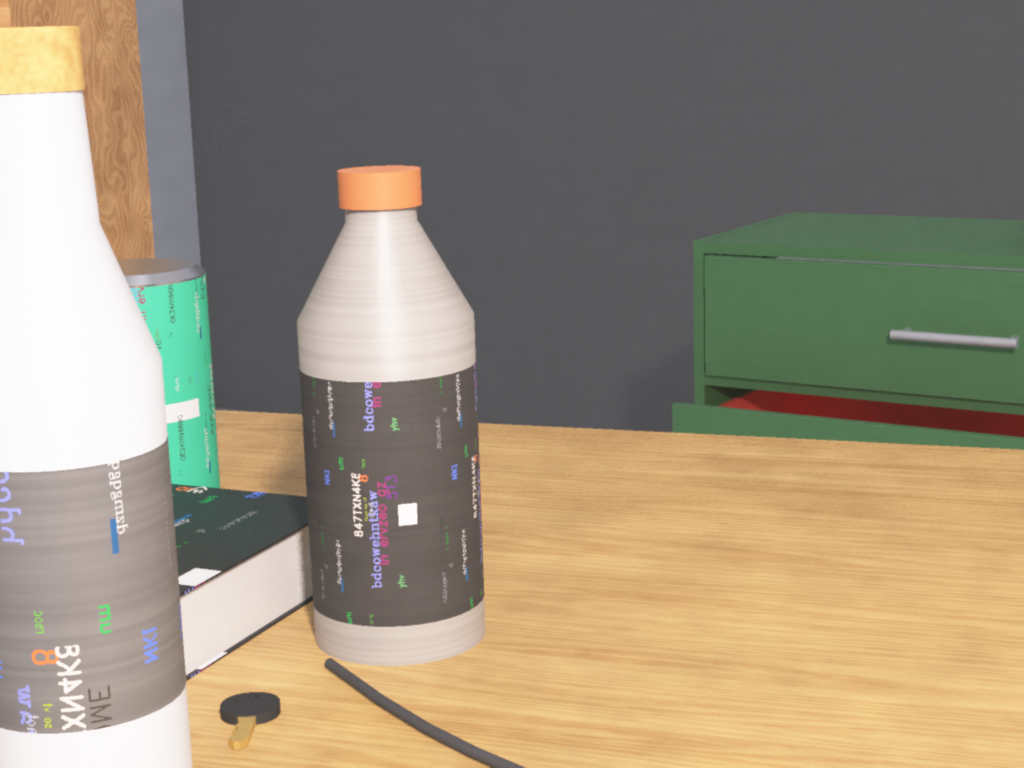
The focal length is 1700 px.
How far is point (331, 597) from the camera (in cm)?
62.3
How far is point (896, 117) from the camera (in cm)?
383.0
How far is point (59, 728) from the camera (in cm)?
46.9
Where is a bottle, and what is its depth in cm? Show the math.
Position in the image: (391, 436)
Edges: (377, 166), (403, 664)
Span in pixels = √((403 - 377)² + (664 - 166)²) = 499 px
Real span ≈ 18.0 cm
Distance = focal length · real span / span in pixels = 1700 · 18.0 / 499 = 61.3 cm
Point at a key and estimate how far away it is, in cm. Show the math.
Position in the image: (248, 714)
Edges: (230, 724), (280, 708)
Span in pixels = √((280 - 230)² + (724 - 708)²) = 52 px
Real span ≈ 1.8 cm
Distance = focal length · real span / span in pixels = 1700 · 1.8 / 52 = 58.8 cm
